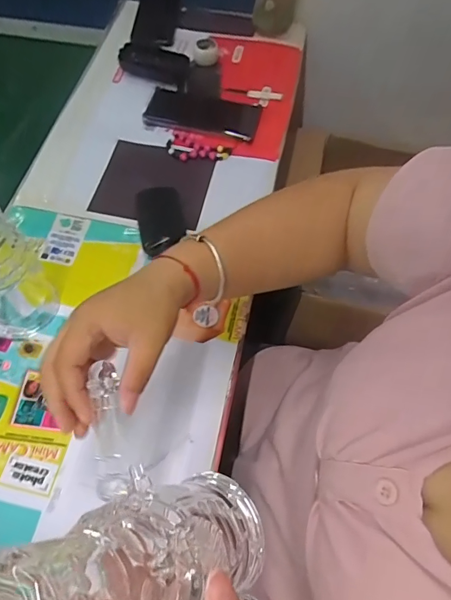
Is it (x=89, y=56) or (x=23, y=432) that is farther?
(x=89, y=56)

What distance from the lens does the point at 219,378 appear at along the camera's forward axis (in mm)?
451

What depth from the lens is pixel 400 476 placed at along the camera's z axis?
25.8cm

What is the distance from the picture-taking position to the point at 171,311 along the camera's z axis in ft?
1.032

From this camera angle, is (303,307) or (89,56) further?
(89,56)

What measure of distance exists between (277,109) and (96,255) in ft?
1.214

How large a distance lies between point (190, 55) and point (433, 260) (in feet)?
1.889

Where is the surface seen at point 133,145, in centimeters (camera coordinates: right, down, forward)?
(-13.5, -21.8, 62.3)

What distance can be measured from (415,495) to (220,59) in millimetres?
719

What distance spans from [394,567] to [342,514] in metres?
0.048

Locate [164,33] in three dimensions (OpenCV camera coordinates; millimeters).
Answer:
(-116, -478, 820)

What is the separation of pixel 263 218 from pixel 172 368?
183 mm

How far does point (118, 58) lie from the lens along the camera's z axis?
0.695m

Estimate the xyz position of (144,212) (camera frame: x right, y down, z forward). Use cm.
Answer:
(-10.8, -11.0, 55.6)

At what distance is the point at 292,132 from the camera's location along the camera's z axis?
0.831 metres

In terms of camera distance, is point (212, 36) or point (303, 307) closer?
point (303, 307)

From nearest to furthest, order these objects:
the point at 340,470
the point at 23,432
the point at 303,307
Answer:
the point at 340,470, the point at 23,432, the point at 303,307

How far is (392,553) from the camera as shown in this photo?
9.55 inches

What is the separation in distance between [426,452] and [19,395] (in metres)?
0.373

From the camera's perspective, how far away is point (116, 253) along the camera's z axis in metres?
0.529

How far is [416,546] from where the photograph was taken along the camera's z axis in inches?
9.27

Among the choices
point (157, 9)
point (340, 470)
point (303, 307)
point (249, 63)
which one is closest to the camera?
point (340, 470)

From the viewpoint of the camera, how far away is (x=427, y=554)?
230 millimetres
